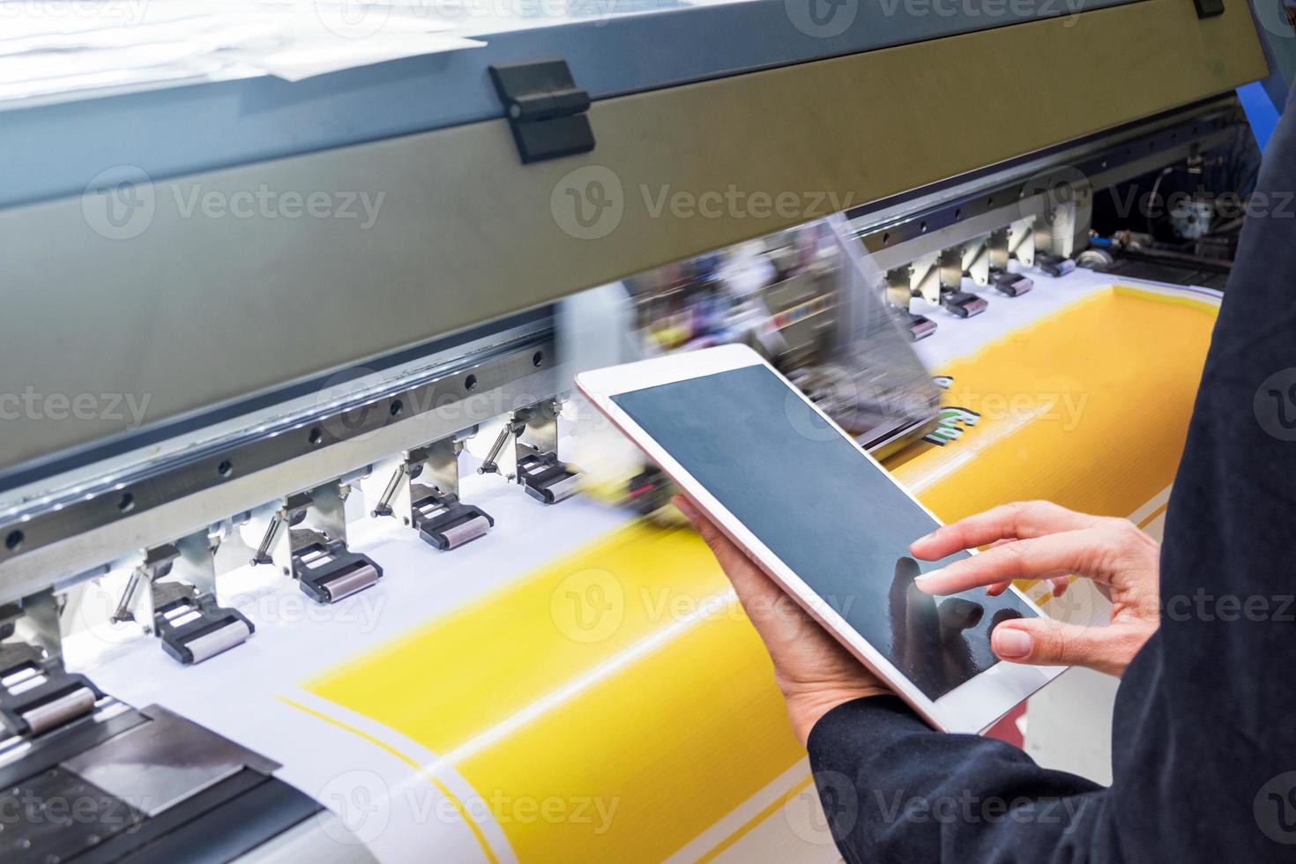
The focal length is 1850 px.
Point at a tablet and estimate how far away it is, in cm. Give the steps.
Pixel: (818, 525)
Opposite edges: (643, 361), (1016, 703)
Span in pixels = sqrt((1016 - 643)^2 + (703 - 361)^2) = 506 px
True span ≈ 21.6 cm
Depth = focal length * true span / span in pixels = 1850 * 21.6 / 506 = 79.0 cm
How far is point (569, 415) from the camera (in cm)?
101.7
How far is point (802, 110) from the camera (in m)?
1.04
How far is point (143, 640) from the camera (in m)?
0.85
